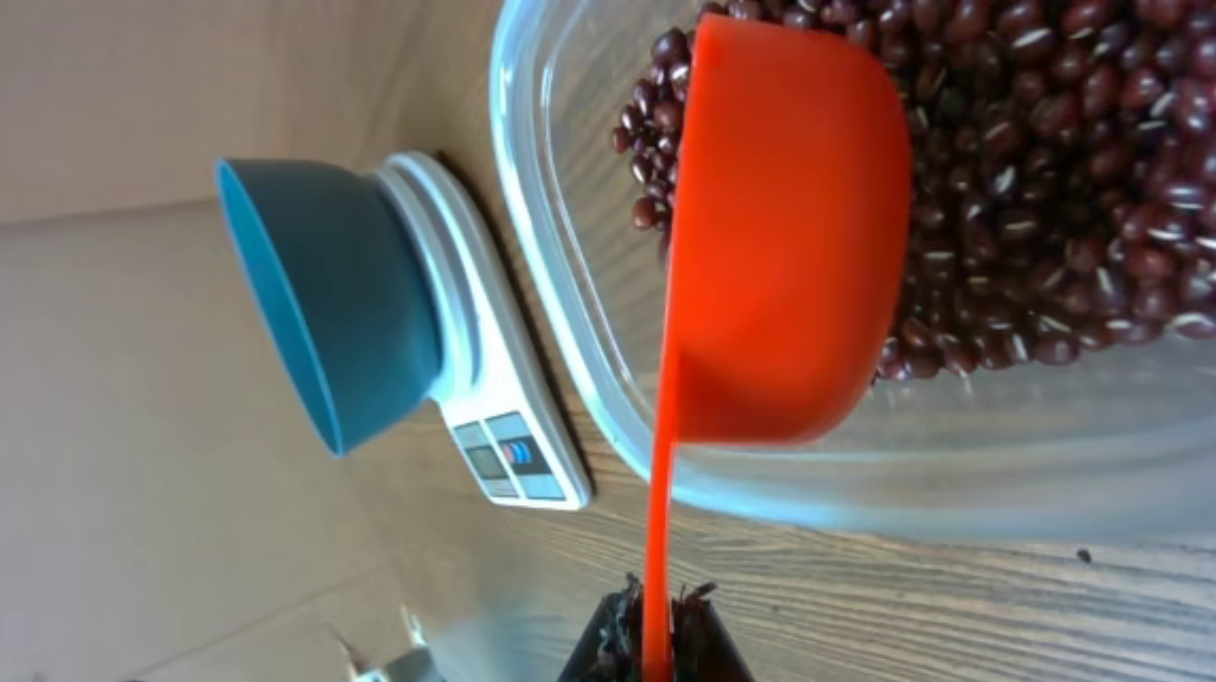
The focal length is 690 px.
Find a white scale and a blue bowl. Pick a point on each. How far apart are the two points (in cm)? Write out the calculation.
White scale: at (490, 391), depth ~ 38.8 cm
Blue bowl: at (324, 243), depth ~ 31.5 cm
Gap across the image ~ 9.0 cm
Depth gap = 38.8 - 31.5 = 7.3 cm
Distance = sqrt(gap across the image**2 + depth gap**2) = sqrt(9.0**2 + 7.3**2) = 11.6 cm
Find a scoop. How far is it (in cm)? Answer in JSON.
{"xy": [796, 158], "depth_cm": 9.3}
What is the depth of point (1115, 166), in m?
0.11
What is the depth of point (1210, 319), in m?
0.10
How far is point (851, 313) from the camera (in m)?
0.10
